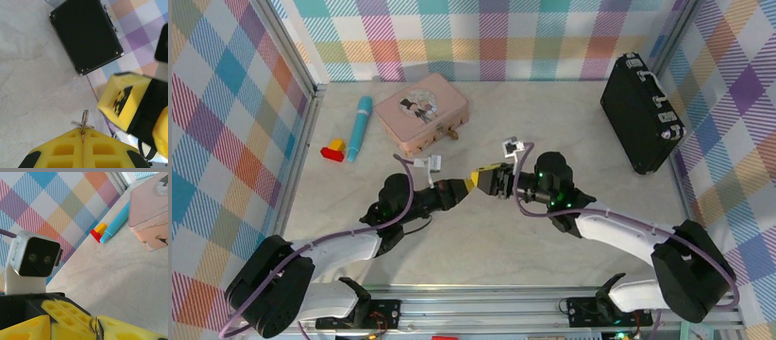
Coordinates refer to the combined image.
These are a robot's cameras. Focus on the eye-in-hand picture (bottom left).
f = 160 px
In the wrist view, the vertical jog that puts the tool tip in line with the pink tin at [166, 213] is 3.2 cm up.
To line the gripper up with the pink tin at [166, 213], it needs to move 17.9 cm right.
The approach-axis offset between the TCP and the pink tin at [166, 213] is 23.4 cm.
